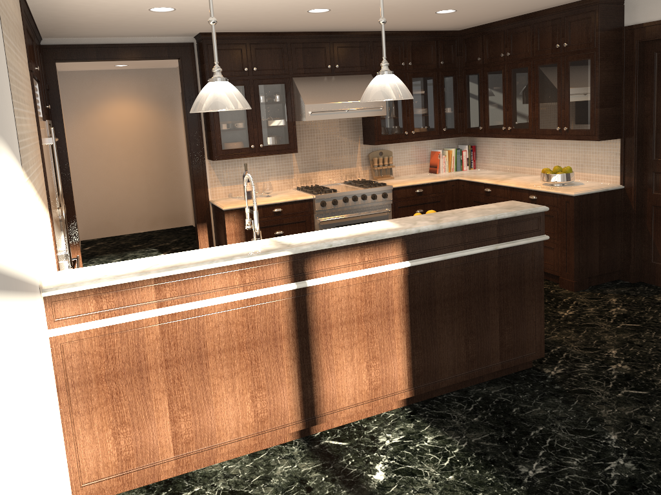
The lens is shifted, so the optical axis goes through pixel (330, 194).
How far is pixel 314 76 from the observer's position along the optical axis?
6.05 metres

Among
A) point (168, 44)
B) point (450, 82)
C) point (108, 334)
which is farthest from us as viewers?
point (450, 82)

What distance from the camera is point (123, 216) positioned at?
908 cm

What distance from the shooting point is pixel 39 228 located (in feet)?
8.96

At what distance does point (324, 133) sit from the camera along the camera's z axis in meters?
6.49

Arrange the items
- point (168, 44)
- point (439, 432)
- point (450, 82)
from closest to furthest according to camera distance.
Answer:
point (439, 432) → point (168, 44) → point (450, 82)

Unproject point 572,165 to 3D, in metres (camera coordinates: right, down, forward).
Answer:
(2.46, -0.28, 5.79)

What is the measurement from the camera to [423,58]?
6.57 m

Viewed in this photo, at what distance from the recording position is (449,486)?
8.75 feet

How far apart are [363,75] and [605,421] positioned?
13.8 feet

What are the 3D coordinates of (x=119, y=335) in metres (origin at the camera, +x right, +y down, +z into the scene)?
(-0.97, 0.65, 2.62)

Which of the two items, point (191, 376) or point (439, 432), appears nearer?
point (191, 376)

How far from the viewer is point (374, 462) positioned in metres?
2.88

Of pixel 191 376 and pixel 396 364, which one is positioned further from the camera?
pixel 396 364

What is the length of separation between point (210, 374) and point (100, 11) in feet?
9.26

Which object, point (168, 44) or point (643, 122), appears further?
point (168, 44)

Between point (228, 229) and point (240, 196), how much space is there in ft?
2.13

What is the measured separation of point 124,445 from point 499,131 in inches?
195

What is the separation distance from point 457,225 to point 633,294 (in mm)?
2652

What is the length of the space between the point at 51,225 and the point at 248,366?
5.24 ft

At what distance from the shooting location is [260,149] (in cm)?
590

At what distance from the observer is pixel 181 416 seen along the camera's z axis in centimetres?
278

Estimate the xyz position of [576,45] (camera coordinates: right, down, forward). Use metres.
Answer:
(2.25, -1.35, 5.20)
